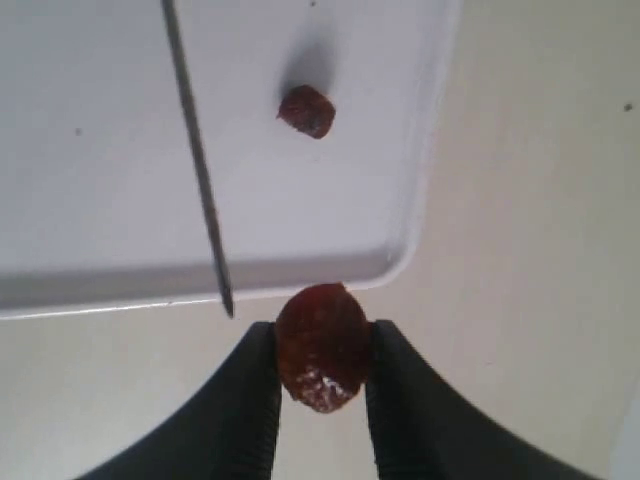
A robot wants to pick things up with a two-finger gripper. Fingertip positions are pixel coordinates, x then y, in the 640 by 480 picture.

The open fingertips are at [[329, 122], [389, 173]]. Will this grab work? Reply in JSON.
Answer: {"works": false, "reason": "finger_hits_object"}

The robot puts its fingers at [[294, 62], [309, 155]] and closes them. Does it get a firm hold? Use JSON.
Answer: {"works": true}

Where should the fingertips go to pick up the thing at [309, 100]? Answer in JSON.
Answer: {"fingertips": [[283, 145], [326, 71]]}

